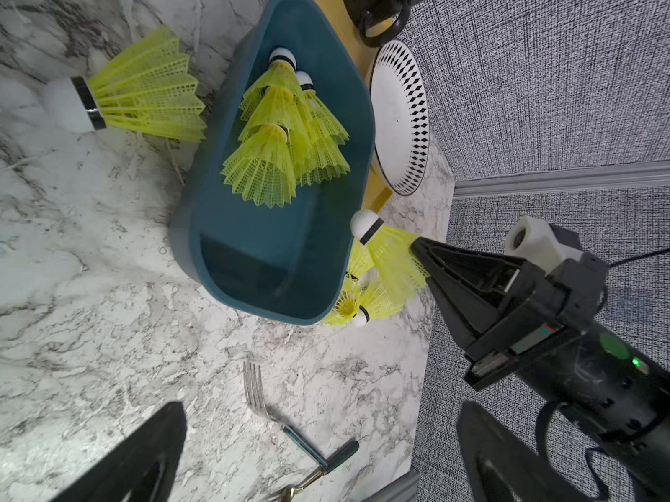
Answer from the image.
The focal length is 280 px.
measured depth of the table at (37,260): 15.2 cm
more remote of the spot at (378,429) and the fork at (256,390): the spot at (378,429)
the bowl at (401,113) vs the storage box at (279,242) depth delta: 18.9 cm
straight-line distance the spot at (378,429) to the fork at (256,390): 33.0 cm
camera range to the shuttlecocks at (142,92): 15.8 cm
